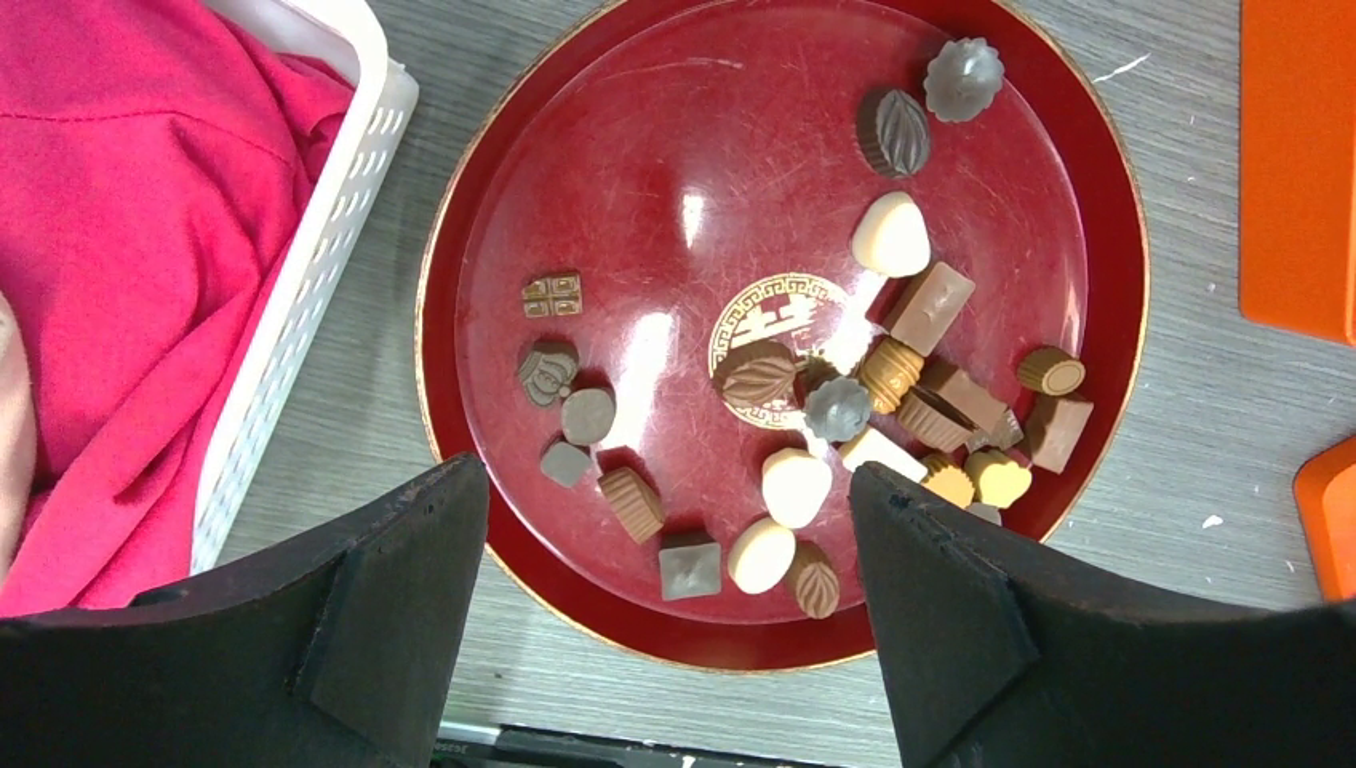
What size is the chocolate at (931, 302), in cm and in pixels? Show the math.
Actual size: about 3.5 cm
Opposite edges: (904, 343), (953, 269)
Size in pixels = sqrt((953 - 904)^2 + (343 - 269)^2) = 89 px
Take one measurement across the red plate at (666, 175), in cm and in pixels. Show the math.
Actual size: about 30.0 cm
Opposite edges: (419, 335), (1140, 335)
Size in pixels = 1140 - 419 = 721 px
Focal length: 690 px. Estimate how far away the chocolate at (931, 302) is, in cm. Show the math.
Distance = focal length * actual size / size in pixels = 690 * 3.5 / 89 = 27.1 cm
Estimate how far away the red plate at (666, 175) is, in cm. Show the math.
Distance = focal length * actual size / size in pixels = 690 * 30.0 / 721 = 28.7 cm
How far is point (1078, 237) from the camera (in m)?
0.30
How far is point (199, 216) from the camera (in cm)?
20.1
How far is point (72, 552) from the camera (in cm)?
18.8
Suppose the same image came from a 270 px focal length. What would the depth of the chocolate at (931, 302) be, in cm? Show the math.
Distance = focal length * actual size / size in pixels = 270 * 3.5 / 89 = 10.6 cm
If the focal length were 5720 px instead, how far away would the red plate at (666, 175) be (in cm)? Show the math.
Distance = focal length * actual size / size in pixels = 5720 * 30.0 / 721 = 238.0 cm
